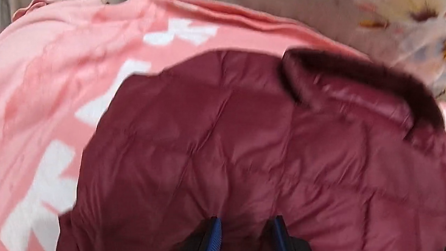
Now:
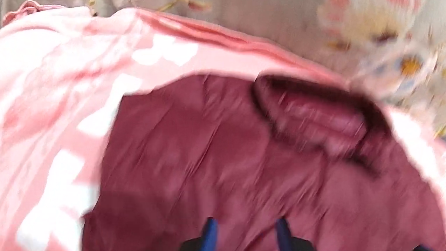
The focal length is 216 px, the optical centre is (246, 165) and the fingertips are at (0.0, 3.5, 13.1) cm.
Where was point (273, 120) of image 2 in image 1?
[307, 100]
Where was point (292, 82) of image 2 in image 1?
[328, 56]
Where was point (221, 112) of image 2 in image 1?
[240, 87]
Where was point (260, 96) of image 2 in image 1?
[289, 72]
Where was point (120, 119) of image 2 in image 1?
[115, 100]
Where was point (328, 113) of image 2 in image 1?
[371, 94]
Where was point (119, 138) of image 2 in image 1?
[108, 122]
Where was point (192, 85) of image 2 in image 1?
[208, 63]
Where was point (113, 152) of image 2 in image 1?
[102, 136]
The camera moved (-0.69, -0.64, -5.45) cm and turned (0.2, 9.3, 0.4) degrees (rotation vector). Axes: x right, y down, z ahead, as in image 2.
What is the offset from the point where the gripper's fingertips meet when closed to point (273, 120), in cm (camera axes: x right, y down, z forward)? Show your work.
Same point in image 1: (307, 100)
Lens distortion: too large to triangulate
Estimated depth ≈ 25.5 cm
Right of the camera ≈ 3.3 cm
Down from the camera ≈ -5.5 cm
From the fingertips = (right, down, depth) - fingertips = (3.3, -5.5, 25.5) - (0.0, 3.5, 13.1) = (3.3, -9.0, 12.4) cm
Between the fingers? no
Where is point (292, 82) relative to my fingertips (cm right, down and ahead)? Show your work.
Same point in image 1: (328, 56)
Lens distortion: too large to triangulate
Estimated depth ≈ 28.0 cm
Right of the camera ≈ 6.4 cm
Down from the camera ≈ -11.6 cm
From the fingertips = (right, down, depth) - fingertips = (6.4, -11.6, 28.0) - (0.0, 3.5, 13.1) = (6.4, -15.1, 14.9) cm
Between the fingers? no
